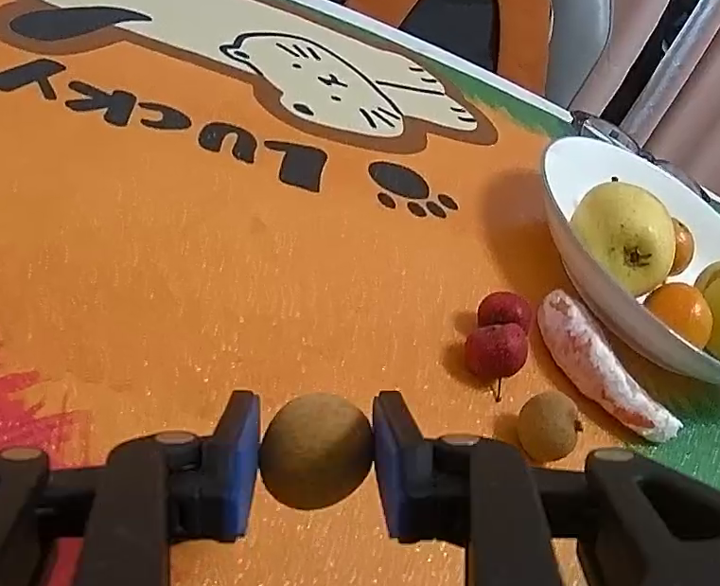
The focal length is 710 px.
<question>how far away is the surface at (232, 473) from the camera in this shot
Roughly is fine.</question>
<answer>11cm.</answer>
<question>I'd like to know which is nearer the camera: the surface at (474, 472) or the surface at (373, 124).</question>
<answer>The surface at (474, 472).</answer>
<question>how far away is the surface at (209, 5) from the camera in this shot
Roughly is fine.</question>
<answer>46cm.</answer>
<question>From this vantage point, how far off is the surface at (335, 442)? Roughly is fine.</question>
<answer>13cm.</answer>
<question>How far off is the surface at (87, 166) from whoever took this picture? Roughly is fine.</question>
<answer>29cm.</answer>
<question>What is the distance between the camera and the surface at (494, 265)? Roughly is fine.</question>
<answer>37cm.</answer>
